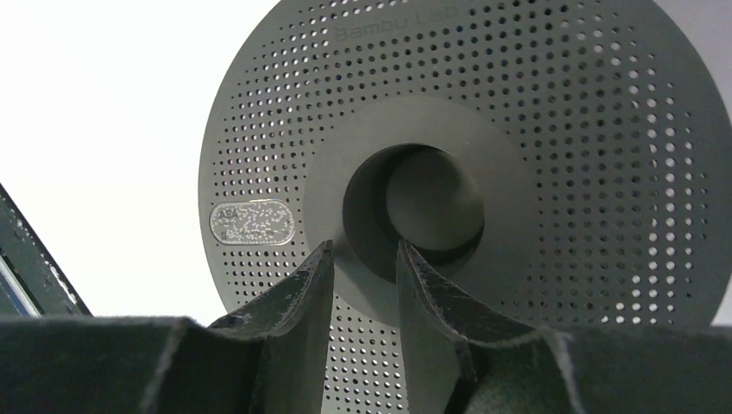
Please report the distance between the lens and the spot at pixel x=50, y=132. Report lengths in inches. About 12 in.
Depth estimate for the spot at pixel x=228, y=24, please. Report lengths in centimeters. About 23 cm.
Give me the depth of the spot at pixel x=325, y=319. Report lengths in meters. About 0.11 m.
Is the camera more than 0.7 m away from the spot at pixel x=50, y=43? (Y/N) N.
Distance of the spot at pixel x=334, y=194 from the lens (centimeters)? About 15 cm.
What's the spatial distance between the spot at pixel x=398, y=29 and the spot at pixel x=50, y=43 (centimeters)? About 31 cm.
